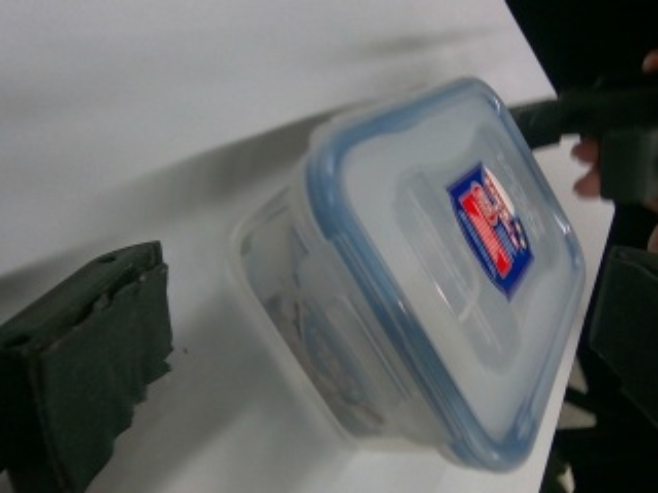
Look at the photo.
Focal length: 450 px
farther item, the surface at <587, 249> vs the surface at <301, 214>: The surface at <587, 249>
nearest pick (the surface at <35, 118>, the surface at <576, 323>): The surface at <35, 118>
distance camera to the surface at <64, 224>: 4 inches
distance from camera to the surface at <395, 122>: 5 inches
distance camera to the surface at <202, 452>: 4 inches
